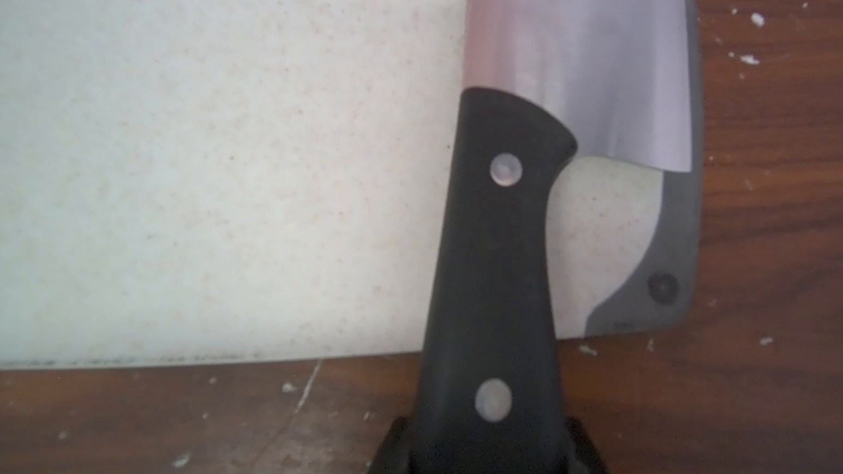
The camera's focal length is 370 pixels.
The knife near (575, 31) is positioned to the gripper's right.
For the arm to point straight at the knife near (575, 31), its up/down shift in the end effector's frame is 8.5 cm up.
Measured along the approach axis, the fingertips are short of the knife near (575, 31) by 5.8 cm.
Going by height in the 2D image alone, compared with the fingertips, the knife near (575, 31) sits higher.
